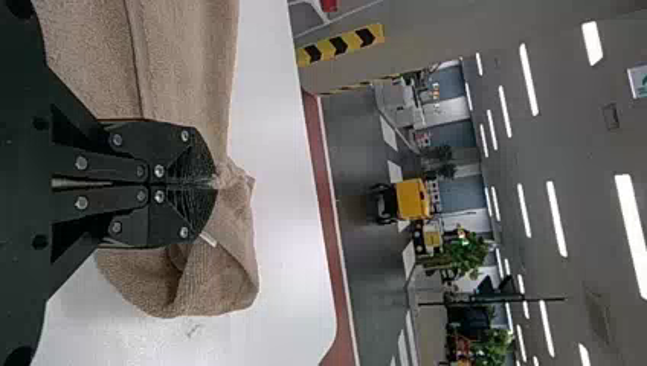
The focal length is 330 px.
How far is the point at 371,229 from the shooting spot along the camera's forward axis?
4.419 m

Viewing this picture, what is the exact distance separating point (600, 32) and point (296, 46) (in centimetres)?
307.7

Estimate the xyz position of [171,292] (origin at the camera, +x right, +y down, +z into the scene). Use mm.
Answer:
(-123, 87, 259)

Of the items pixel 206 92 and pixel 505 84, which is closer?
pixel 206 92

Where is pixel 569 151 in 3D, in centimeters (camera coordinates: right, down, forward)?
(329.6, -40.8, 448.2)

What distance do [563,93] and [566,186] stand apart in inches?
53.58

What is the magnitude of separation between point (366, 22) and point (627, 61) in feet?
8.154

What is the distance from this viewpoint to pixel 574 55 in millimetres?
3861

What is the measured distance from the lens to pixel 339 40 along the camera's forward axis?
86.81 inches

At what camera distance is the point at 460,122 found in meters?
12.978

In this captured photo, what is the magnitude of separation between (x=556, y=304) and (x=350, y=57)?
257.11 inches

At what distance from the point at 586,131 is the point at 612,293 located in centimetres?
194.8

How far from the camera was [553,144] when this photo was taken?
16.587 ft

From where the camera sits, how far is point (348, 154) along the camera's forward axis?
3994 mm

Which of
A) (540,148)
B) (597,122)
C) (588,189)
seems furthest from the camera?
(540,148)

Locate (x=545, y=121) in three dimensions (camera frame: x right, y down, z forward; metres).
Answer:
(3.469, -0.966, 5.253)

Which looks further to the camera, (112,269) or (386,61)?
(386,61)

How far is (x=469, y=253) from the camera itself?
826.1cm

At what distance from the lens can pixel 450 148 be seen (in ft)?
43.482

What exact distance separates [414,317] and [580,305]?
102.66 inches

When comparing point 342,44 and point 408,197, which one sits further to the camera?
point 408,197

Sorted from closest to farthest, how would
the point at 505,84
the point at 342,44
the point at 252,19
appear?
the point at 252,19 → the point at 342,44 → the point at 505,84

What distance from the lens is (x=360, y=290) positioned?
3499 millimetres
